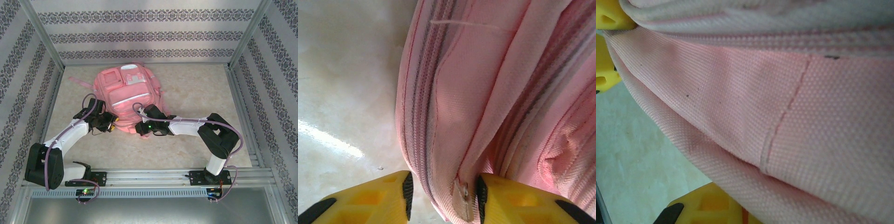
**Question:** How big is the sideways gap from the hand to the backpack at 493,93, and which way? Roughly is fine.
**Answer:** Right by 18 millimeters.

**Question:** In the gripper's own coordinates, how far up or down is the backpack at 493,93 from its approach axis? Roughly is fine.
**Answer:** Up by 46 millimeters.

